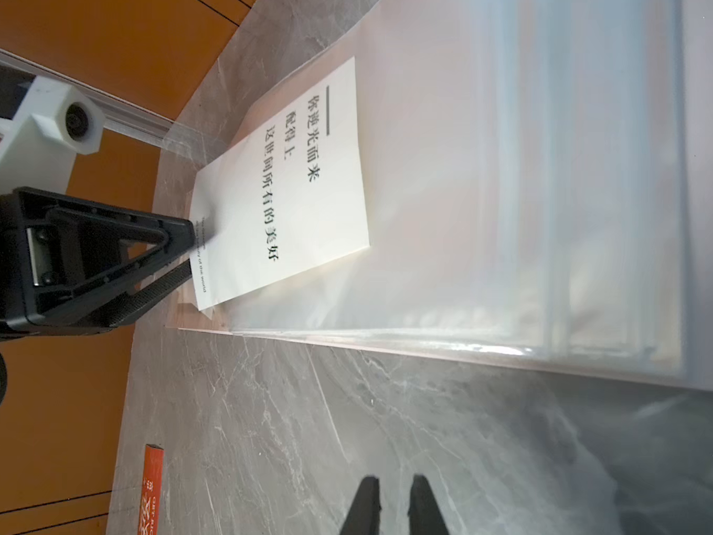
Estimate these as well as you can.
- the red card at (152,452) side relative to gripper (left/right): left
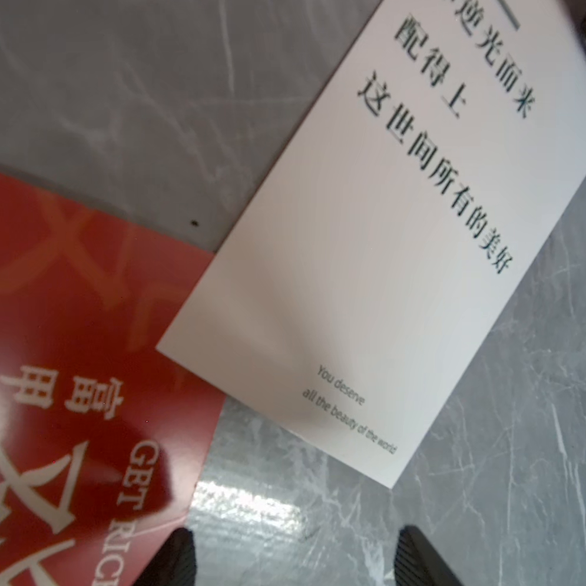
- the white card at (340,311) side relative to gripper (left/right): right
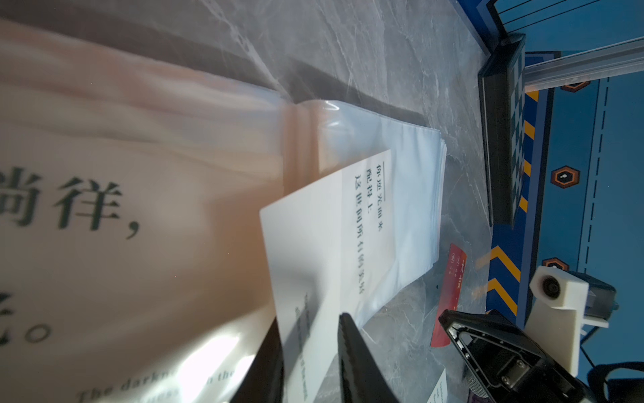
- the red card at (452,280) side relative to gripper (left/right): right
